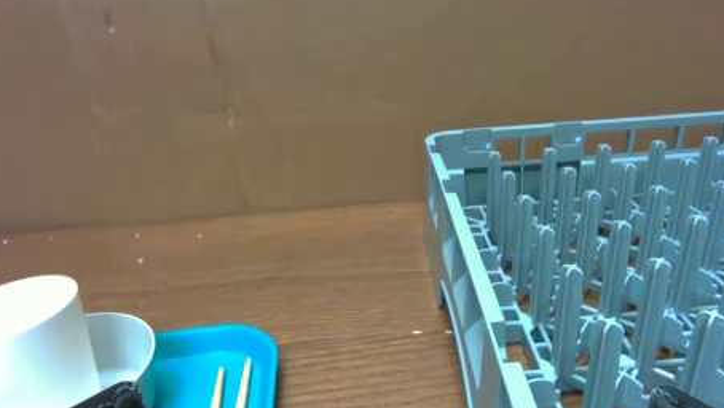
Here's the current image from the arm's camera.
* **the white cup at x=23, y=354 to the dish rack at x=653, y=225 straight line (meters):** 0.420
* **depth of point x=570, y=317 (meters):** 0.302
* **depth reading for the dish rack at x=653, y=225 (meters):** 0.374
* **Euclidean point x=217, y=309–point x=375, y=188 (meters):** 0.253
